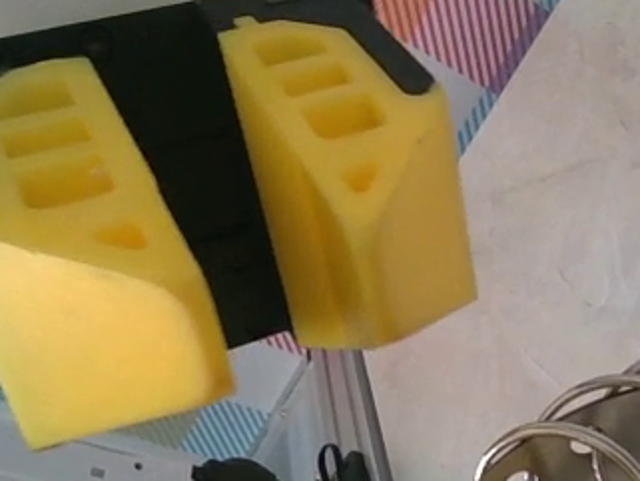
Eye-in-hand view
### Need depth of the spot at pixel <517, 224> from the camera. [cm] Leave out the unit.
56.1

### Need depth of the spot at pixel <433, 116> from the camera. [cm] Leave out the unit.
10.7

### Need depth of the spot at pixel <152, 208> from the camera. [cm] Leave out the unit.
9.5

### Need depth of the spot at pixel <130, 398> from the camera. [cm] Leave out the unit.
9.2

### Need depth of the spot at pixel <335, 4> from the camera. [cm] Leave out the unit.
14.0

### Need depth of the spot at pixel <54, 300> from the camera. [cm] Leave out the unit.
9.1

